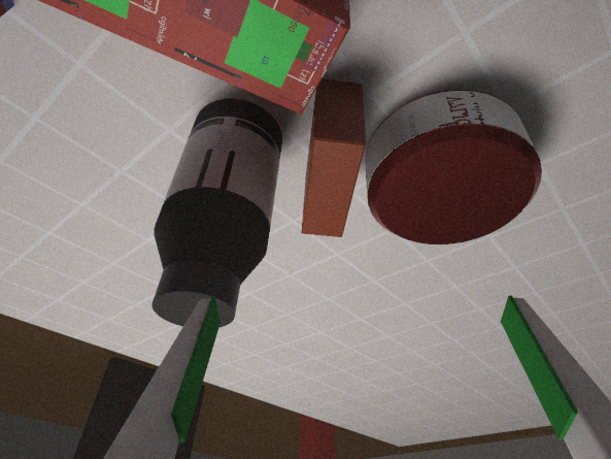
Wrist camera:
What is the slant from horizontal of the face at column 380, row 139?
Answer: 90 deg.
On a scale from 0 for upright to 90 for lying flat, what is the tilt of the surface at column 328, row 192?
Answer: 90 deg.
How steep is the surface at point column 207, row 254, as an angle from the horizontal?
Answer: 63 deg.
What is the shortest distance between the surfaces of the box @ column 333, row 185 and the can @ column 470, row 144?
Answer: 1 centimetre.
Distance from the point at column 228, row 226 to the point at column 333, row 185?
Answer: 5 centimetres.
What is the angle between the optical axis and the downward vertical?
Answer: 52 deg.
